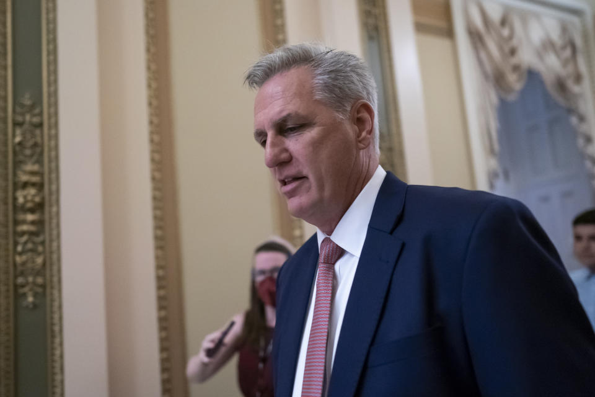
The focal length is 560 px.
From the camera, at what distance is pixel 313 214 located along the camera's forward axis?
137 centimetres

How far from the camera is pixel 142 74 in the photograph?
3270 millimetres

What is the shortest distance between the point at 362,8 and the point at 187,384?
2.83m

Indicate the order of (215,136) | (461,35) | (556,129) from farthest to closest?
(556,129)
(461,35)
(215,136)

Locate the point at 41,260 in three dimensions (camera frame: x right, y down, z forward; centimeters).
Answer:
(-130, 32, 285)

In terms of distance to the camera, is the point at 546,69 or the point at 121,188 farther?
the point at 546,69

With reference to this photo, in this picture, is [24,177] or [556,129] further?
[556,129]

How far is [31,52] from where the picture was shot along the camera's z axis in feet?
10.0

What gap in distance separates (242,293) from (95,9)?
5.95 feet

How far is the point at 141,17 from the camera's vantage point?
333 cm

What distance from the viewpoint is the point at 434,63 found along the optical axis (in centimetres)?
461

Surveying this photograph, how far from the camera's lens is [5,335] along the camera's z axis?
2730mm

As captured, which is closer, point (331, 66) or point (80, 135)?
point (331, 66)

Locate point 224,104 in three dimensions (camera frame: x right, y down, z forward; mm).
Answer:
(-464, -593, 3529)

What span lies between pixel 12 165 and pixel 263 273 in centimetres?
147

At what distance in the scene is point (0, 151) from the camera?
289 centimetres

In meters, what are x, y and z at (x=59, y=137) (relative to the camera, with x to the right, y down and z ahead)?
(-1.25, -0.32, 2.94)

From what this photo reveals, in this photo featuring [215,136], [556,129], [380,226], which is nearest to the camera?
[380,226]

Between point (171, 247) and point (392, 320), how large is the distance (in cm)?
228

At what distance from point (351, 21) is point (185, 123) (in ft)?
4.62

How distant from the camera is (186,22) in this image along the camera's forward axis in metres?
3.54

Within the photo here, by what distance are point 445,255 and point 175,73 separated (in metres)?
2.70

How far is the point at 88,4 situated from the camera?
10.2 feet
